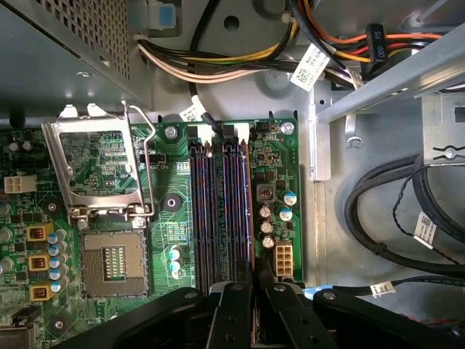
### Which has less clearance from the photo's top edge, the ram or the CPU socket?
the ram

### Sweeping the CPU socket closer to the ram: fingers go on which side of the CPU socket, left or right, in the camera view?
left

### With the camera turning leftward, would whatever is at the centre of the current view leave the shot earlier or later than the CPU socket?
earlier

